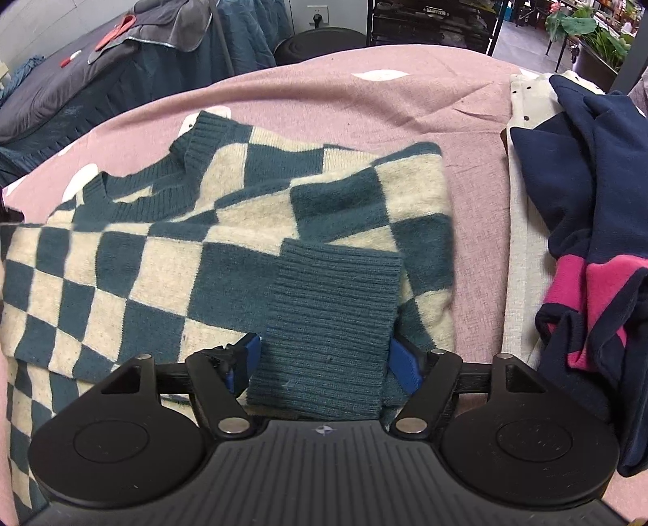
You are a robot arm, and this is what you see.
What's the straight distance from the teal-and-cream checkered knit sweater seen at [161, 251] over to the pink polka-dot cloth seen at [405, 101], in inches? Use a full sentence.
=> The pink polka-dot cloth seen at [405, 101] lies at a distance from the teal-and-cream checkered knit sweater seen at [161, 251] of about 8 in.
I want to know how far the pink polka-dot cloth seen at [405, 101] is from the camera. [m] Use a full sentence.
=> Looking through the camera, the pink polka-dot cloth seen at [405, 101] is about 0.21 m away.
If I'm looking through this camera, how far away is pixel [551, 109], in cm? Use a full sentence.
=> The estimated depth of pixel [551, 109] from the camera is 13 cm.
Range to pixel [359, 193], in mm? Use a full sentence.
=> The distance between the lens and pixel [359, 193] is 173 mm.
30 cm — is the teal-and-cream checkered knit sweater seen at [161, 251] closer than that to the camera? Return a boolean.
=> true
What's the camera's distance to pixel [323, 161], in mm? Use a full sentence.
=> The camera sees pixel [323, 161] at a depth of 206 mm.
